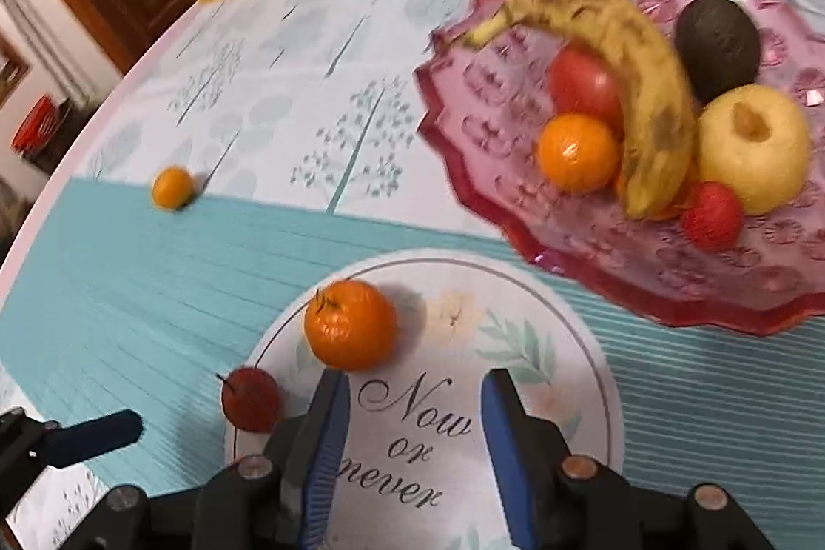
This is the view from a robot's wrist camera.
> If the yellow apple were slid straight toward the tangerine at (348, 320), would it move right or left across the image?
left
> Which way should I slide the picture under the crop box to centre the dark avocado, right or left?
left
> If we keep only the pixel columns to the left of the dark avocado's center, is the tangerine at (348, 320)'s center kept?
yes
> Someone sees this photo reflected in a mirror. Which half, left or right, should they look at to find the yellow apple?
left
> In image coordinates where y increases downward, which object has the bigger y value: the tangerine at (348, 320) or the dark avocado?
the tangerine
